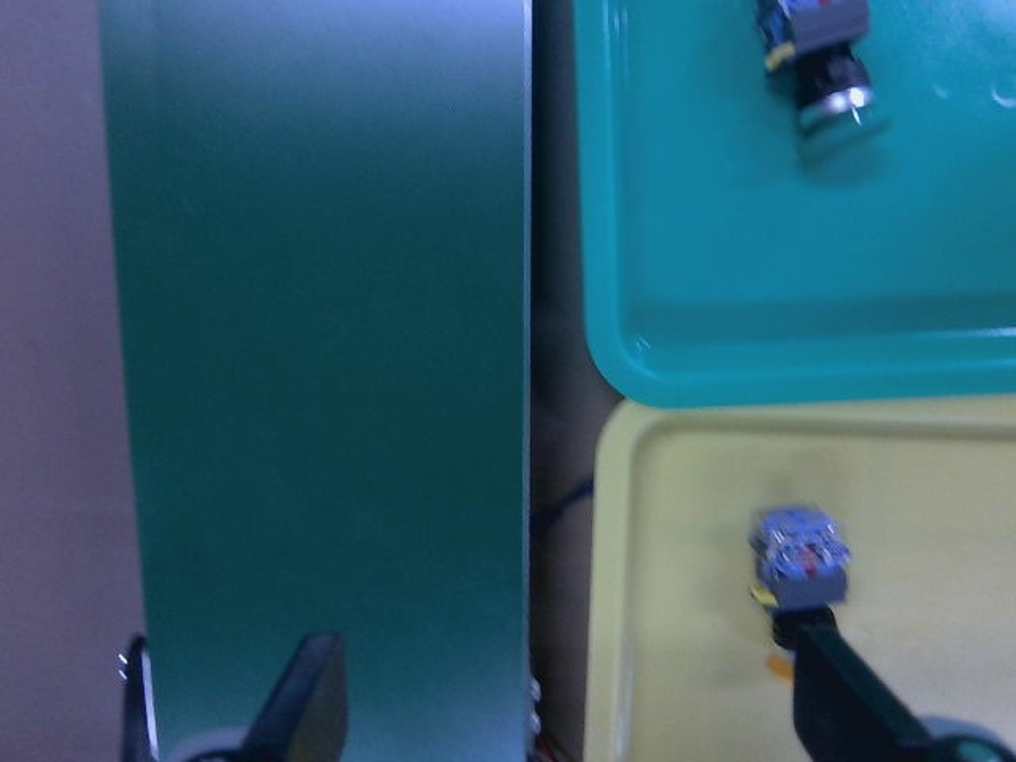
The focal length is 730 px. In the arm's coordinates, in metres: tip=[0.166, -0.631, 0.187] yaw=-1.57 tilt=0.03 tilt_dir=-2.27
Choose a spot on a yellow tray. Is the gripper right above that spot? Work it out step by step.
Yellow tray: at (915, 477)
Going straight down, the gripper lands at: (536, 499)
Gap right in the image ≈ 0.182 m
Gap up in the image ≈ -0.011 m (measured parallel to the ground, though from here the point appears above the landing spot)
Image right, in the arm's axes = (cos(yaw), sin(yaw)) = (cos(-1.57), sin(-1.57)) = (0.001, -1.000)
Image up, in the arm's axes = (-sin(yaw), cos(yaw)) = (1.000, 0.001)
Move = gap right × image right + gap up × image up = 0.182 × (0.001, -1.000) + (-0.011) × (1.000, 0.001) = (-0.011, -0.182) m
Goal = tip + move = (0.166, -0.631) + (-0.011, -0.182) = (0.155, -0.813) m
Distance to move = √((-0.011)² + (-0.182)²) = 0.182 m
Lined up (within 0.02 m)? 0.182 ≥ 0.02, so no
